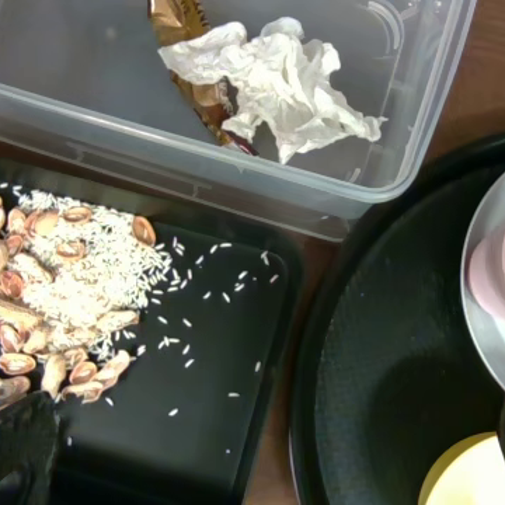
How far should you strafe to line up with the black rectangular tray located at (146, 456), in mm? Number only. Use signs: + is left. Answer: 84
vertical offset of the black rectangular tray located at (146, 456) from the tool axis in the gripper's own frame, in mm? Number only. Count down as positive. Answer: 164
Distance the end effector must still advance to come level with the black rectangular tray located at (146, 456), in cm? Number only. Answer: 12.5
